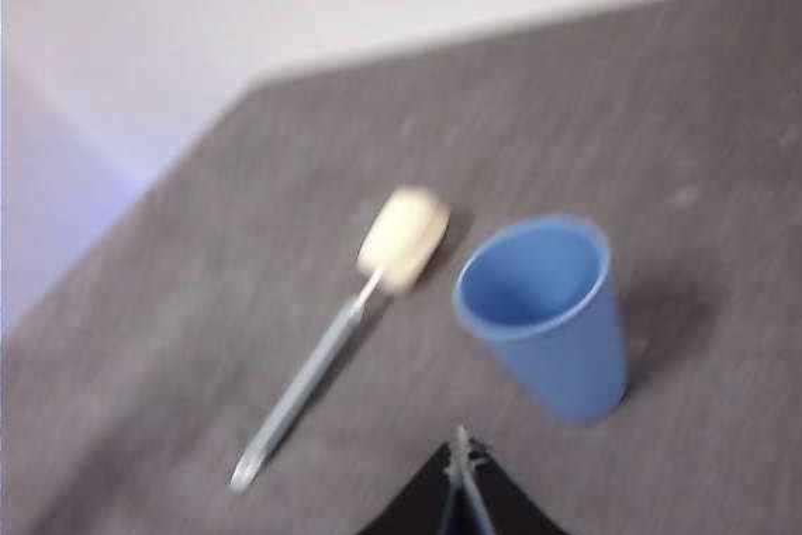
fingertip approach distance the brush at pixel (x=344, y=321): 15 inches
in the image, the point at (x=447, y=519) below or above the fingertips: below
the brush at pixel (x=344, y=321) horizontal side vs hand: left
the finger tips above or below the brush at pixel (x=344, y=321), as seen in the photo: below
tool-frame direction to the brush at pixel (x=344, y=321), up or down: down
